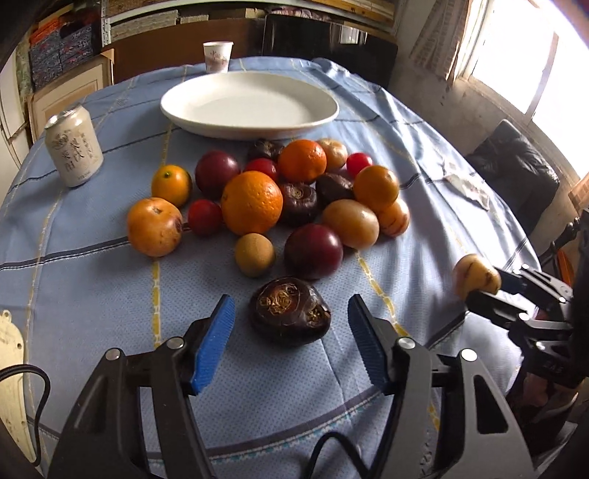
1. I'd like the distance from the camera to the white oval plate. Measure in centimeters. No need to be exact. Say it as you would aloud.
Twenty-seven centimetres
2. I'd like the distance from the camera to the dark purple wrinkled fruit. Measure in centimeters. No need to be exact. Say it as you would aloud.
Twelve centimetres
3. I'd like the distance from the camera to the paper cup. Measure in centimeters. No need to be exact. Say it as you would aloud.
Thirty-seven centimetres
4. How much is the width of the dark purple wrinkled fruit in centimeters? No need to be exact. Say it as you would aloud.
Four centimetres
